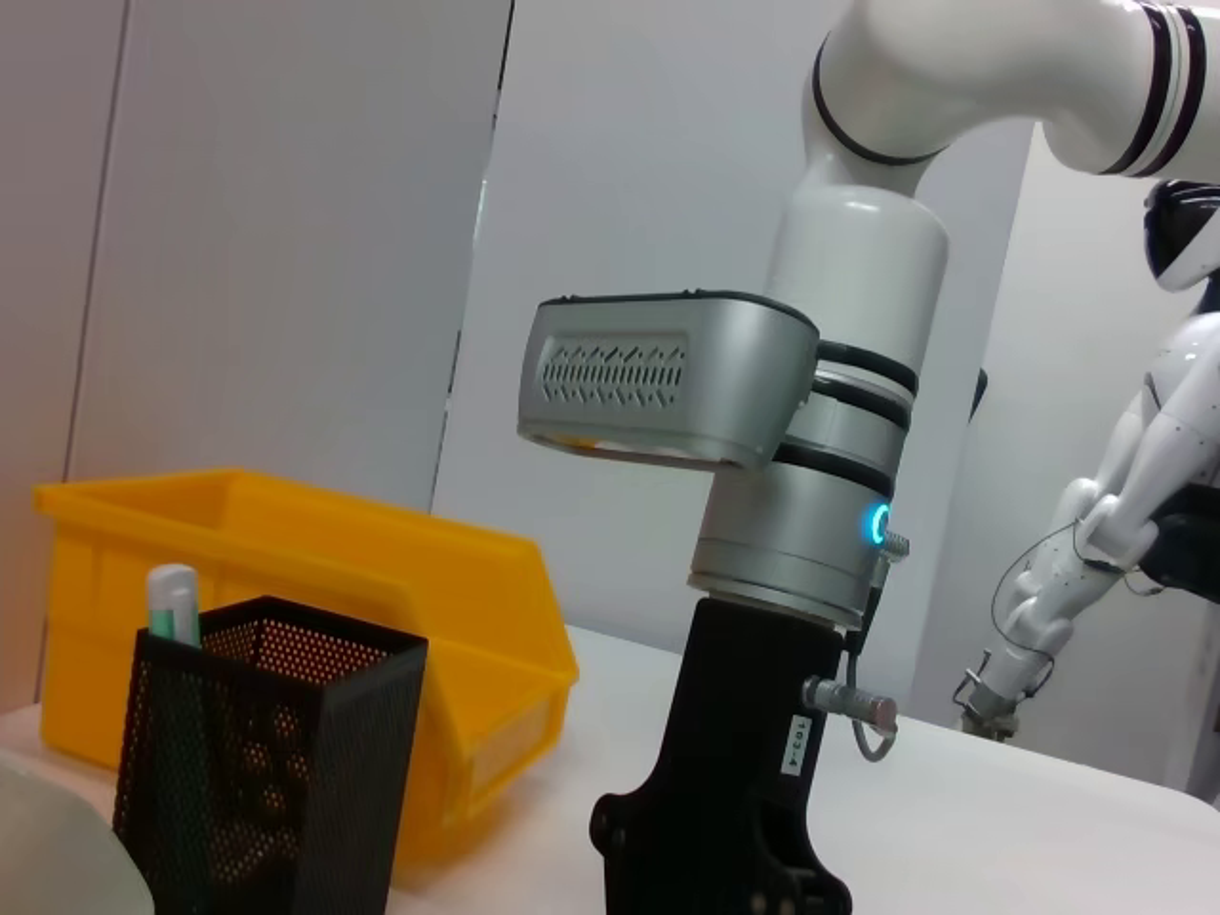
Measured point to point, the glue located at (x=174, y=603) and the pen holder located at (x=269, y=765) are 6 cm apart.
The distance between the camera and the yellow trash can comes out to 45 cm.
